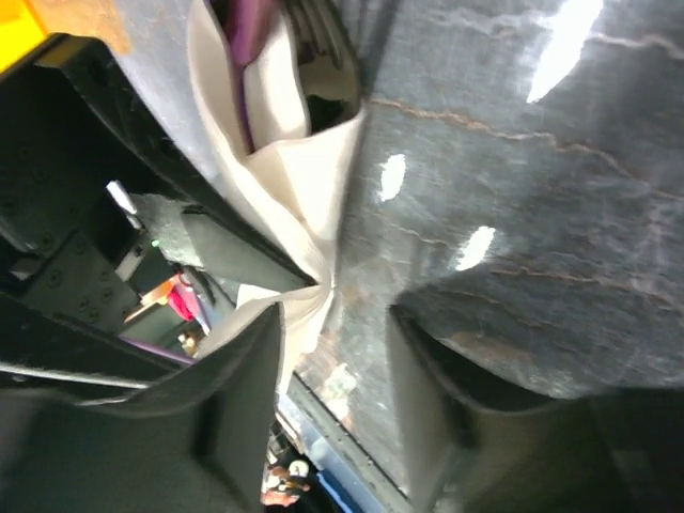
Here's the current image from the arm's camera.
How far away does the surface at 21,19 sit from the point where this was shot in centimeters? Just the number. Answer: 35.3
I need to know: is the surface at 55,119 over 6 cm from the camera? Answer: Yes
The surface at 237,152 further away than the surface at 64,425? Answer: Yes
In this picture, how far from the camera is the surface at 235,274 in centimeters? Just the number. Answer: 18.8
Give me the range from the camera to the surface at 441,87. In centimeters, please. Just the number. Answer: 7.8
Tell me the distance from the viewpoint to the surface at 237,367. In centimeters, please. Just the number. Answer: 9.0
